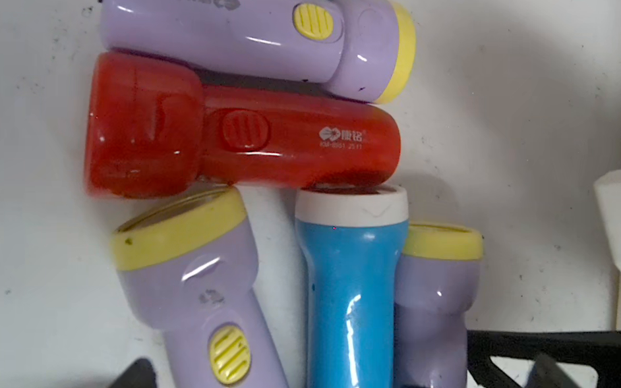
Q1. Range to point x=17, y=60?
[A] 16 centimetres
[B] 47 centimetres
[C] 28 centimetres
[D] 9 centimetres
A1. [A] 16 centimetres

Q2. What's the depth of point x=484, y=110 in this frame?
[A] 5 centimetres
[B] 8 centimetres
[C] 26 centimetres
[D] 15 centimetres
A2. [C] 26 centimetres

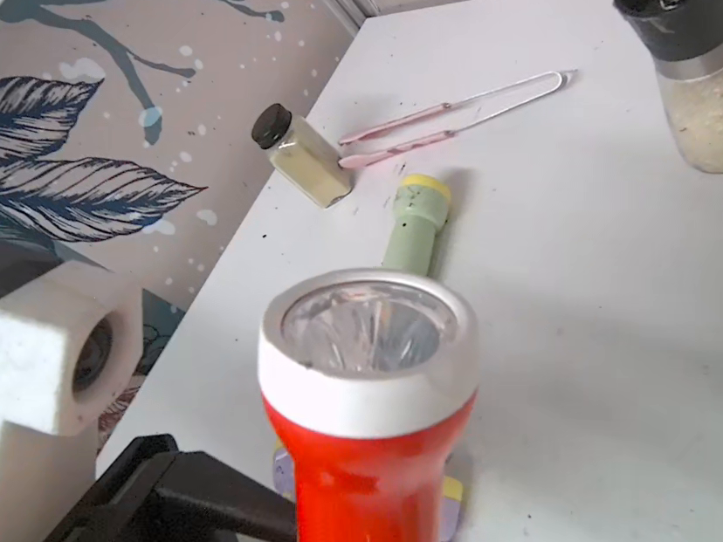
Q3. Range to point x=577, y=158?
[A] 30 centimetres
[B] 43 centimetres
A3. [B] 43 centimetres

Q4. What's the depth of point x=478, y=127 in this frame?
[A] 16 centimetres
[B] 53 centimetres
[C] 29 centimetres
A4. [B] 53 centimetres

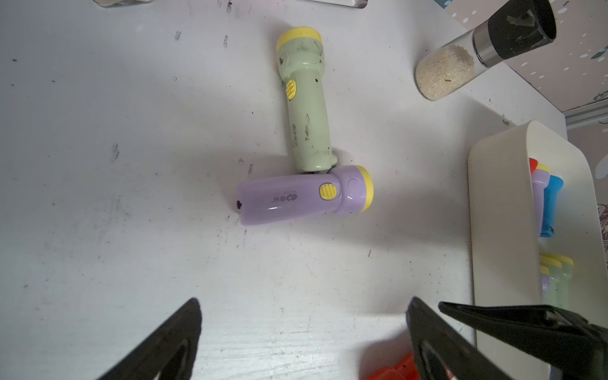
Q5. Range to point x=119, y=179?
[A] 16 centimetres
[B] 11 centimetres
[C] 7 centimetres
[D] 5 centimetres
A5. [A] 16 centimetres

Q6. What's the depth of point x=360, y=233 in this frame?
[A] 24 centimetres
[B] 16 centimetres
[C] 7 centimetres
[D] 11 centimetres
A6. [A] 24 centimetres

